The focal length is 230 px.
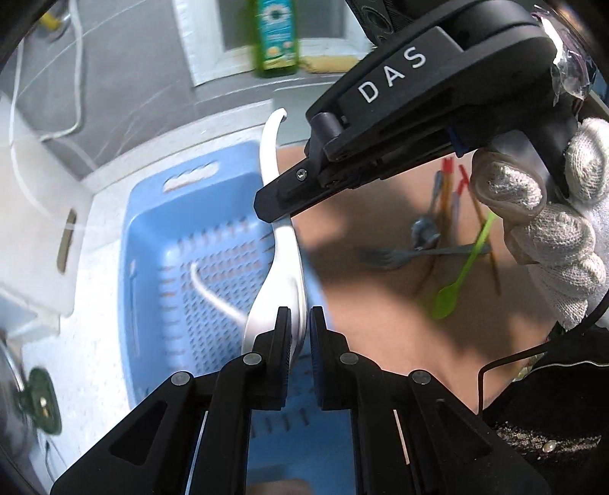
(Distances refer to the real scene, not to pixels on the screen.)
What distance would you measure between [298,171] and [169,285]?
238mm

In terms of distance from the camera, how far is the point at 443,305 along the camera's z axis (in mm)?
226

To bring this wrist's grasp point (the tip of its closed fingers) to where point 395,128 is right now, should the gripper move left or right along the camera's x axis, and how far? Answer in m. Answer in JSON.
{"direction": "right", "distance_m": 0.029}

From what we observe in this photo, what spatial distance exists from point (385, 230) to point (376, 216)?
0.075 feet

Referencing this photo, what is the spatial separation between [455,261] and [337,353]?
0.801ft

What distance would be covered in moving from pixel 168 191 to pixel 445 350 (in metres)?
0.369

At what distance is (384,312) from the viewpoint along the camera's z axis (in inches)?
8.96

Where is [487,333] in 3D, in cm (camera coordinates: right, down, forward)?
(22.9, 9.8, 20.4)

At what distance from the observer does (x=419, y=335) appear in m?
0.213

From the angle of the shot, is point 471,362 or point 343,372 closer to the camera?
point 343,372

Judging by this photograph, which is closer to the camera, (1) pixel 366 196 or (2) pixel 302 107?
(1) pixel 366 196

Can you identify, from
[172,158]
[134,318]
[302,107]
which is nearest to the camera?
[134,318]

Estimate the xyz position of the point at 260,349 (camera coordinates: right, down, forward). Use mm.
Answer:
(-17, 40, 91)

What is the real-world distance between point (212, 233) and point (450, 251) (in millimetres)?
310

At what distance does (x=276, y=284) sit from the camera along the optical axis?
0.140 metres

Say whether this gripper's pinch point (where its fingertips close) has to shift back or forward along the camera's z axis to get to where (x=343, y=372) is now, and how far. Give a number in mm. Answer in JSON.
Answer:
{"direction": "back", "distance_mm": 54}

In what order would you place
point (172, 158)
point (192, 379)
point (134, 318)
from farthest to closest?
1. point (172, 158)
2. point (134, 318)
3. point (192, 379)

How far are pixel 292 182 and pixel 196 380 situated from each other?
9.9cm

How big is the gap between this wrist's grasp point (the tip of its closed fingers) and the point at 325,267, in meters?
0.128

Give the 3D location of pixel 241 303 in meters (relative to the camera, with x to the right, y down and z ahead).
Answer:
(-0.067, 0.057, 0.252)

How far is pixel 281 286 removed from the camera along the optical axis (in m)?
0.139

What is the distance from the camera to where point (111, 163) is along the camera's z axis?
1.128 feet

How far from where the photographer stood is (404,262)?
9.89 inches

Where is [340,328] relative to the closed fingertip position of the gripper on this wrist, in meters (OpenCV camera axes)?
(0.041, 0.041, 0.094)

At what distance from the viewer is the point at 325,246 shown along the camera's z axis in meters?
0.266

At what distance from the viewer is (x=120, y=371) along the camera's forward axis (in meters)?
0.211

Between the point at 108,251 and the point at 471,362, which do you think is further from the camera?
the point at 108,251
